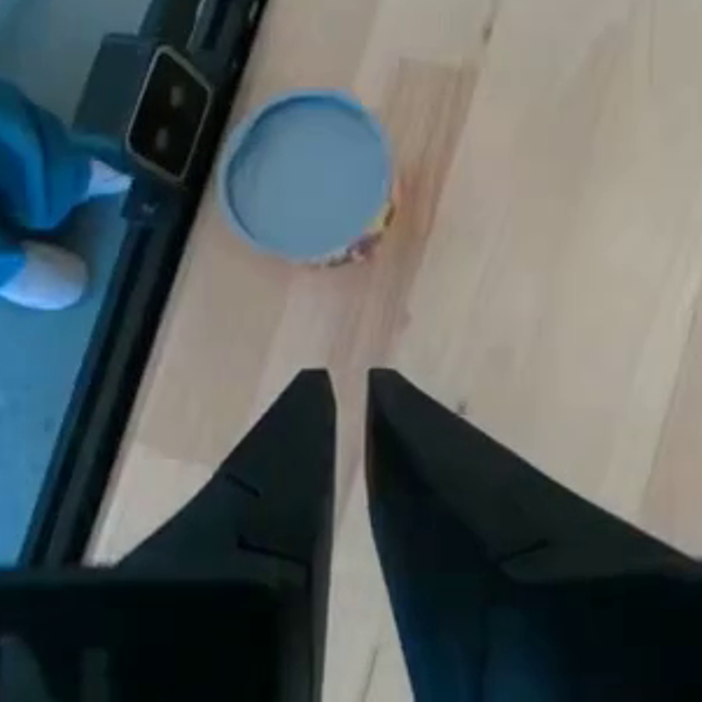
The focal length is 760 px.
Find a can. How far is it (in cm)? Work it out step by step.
Pixel: (306, 176)
Edges: (218, 178), (392, 178)
Size in pixels = 392 − 218 = 174 px
Real size ≈ 6.4 cm
Depth = focal length × real size ÷ size in pixels = 760 × 6.4 ÷ 174 = 28.0 cm
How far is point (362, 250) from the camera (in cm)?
28.4
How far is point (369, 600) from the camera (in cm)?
27.4
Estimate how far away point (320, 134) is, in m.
0.277
